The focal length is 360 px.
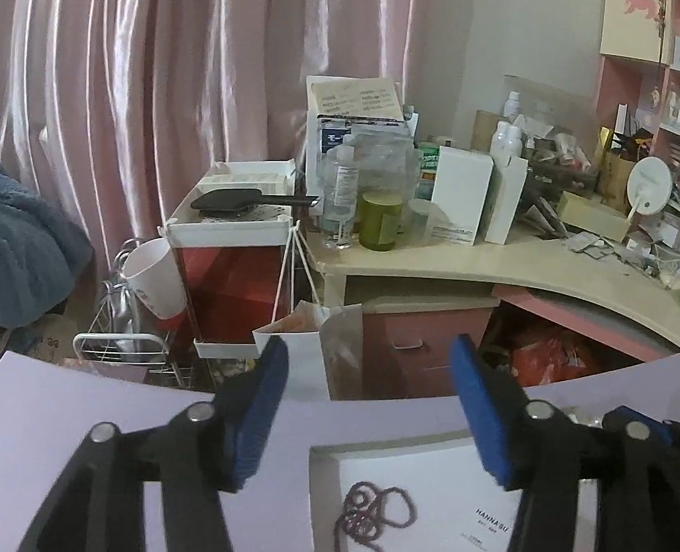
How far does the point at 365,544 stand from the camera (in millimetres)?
229

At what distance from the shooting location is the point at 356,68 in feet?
2.608

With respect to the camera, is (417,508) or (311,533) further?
(417,508)

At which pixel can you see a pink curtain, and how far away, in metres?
[142, 54], 0.609 metres

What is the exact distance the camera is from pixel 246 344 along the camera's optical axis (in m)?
0.649

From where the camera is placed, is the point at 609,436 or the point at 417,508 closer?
the point at 609,436

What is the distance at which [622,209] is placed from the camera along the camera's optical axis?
0.781 m

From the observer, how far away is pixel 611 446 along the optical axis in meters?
0.060

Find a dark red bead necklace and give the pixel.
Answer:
[369, 520]

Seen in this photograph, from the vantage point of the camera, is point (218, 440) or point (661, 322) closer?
point (218, 440)

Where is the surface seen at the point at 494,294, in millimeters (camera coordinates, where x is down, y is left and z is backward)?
(42, -331, -709)

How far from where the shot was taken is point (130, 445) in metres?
0.070

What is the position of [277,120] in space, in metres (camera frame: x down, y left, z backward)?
(-0.382, 0.160, -0.811)

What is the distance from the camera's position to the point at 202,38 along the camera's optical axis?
680mm

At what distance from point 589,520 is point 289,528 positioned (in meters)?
0.281

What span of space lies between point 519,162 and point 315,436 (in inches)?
24.63

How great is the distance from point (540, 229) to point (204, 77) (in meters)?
0.934

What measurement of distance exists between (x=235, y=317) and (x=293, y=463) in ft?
1.218

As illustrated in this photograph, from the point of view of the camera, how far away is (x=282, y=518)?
248mm
